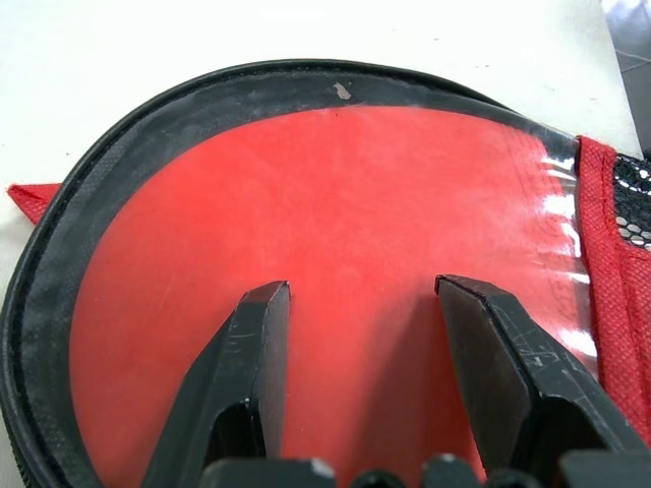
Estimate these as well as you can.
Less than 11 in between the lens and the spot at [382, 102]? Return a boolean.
True
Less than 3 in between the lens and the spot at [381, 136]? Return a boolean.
False
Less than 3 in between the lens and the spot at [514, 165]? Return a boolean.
False
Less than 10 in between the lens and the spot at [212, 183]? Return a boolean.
True
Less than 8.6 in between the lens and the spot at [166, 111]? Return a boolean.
True
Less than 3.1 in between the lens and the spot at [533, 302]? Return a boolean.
False
